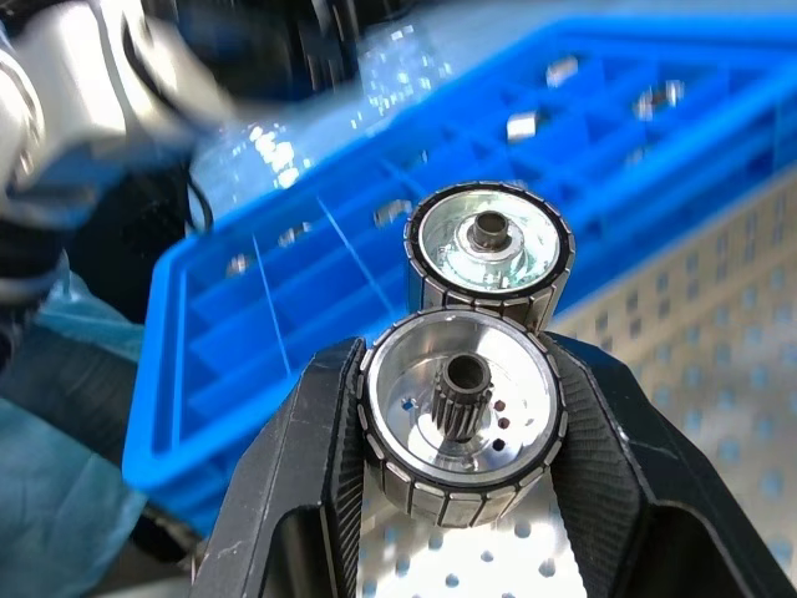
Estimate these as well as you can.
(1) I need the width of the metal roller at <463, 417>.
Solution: 0.033 m
